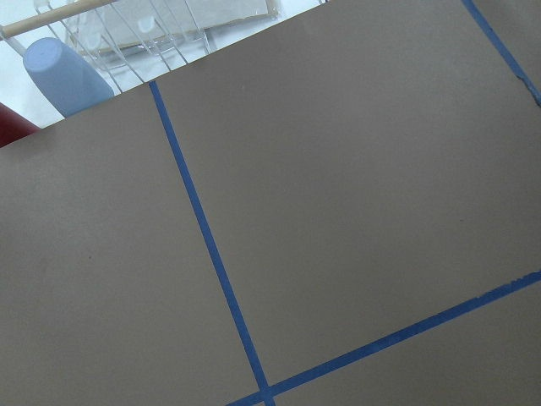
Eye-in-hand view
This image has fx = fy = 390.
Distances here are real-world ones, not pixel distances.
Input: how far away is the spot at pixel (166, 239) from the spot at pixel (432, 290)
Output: Roughly 29.6 cm.
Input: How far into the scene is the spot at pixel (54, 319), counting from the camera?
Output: Roughly 44.8 cm.
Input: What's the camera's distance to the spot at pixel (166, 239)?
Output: Roughly 45.6 cm.
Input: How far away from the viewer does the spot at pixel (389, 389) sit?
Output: Roughly 38.5 cm.
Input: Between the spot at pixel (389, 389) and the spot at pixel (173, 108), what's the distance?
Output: Roughly 40.4 cm.
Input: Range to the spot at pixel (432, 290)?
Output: Roughly 40.4 cm.
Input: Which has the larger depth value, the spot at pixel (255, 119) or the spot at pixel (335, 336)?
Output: The spot at pixel (255, 119).
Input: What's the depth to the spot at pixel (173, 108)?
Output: Roughly 50.1 cm.
